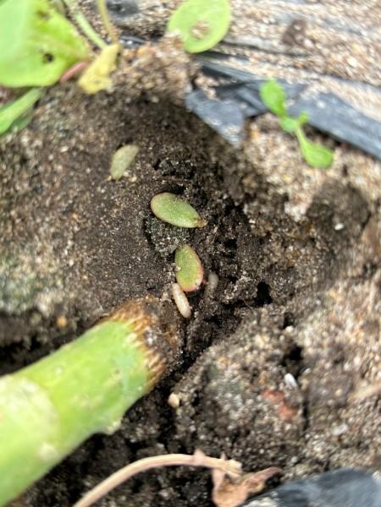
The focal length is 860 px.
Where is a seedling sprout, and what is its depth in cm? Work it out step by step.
Location: (295, 125)
Edge pixels: (263, 83), (326, 166)
Size in pixels = √((326 - 263)² + (166 - 83)²) = 104 px
Actual size ≈ 2.1 cm
Distance = focal length · actual size / size in pixels = 860 · 2.1 / 104 = 17.4 cm
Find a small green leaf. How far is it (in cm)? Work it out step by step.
Location: (175, 210)
Edge pixels: (151, 199), (204, 225)
Size in pixels = √((204 - 151)² + (225 - 199)²) = 59 px
Actual size ≈ 1.3 cm
Distance = focal length · actual size / size in pixels = 860 · 1.3 / 59 = 18.9 cm
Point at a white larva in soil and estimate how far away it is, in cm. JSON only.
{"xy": [181, 301], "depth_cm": 18.9}
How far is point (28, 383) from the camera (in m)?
0.157
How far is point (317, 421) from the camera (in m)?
0.178
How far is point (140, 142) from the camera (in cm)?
18.6
